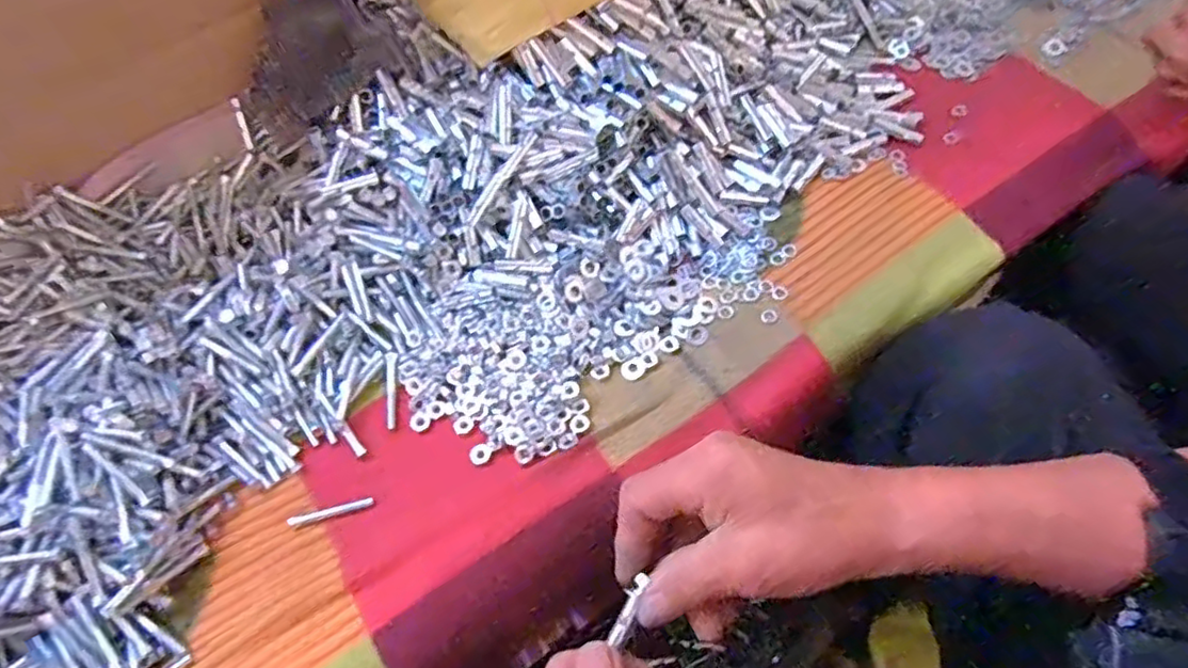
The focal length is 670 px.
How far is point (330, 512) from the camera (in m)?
0.461
